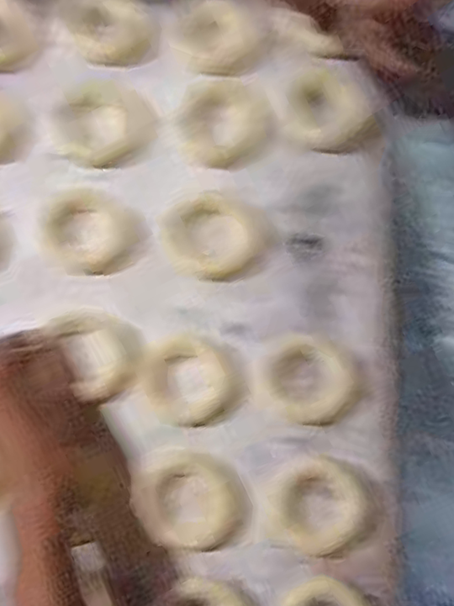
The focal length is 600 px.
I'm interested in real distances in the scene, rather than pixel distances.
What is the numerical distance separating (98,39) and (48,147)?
0.115 metres

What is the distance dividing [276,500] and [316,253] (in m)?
0.207

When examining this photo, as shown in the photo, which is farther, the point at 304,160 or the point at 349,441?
the point at 304,160

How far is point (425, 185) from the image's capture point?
54.6 centimetres

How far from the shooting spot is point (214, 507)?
0.468 metres

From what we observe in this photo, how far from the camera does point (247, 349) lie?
1.613 ft

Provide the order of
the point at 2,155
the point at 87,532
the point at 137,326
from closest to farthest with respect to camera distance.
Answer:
1. the point at 87,532
2. the point at 137,326
3. the point at 2,155

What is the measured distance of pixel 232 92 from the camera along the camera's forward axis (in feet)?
1.810

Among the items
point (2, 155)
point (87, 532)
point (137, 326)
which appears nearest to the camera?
point (87, 532)

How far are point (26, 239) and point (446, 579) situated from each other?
1.459 ft

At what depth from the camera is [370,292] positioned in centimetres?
51.5

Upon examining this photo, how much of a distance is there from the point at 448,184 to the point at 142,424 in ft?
1.115

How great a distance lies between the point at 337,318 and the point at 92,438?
0.221m

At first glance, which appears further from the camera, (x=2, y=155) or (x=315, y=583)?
(x=2, y=155)

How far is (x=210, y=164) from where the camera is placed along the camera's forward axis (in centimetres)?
54.0

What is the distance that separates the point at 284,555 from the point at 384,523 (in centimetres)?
8.2

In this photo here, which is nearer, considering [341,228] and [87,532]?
[87,532]

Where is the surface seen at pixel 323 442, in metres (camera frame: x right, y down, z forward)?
(0.076, 0.112, 0.477)

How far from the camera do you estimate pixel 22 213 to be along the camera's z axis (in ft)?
1.754

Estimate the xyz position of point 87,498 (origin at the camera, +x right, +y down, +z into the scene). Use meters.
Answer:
(-0.107, 0.150, 0.450)

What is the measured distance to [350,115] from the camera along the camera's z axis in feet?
1.799

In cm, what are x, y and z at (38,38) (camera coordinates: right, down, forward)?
(-17.8, -24.8, 57.5)

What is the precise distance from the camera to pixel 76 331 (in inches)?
19.38
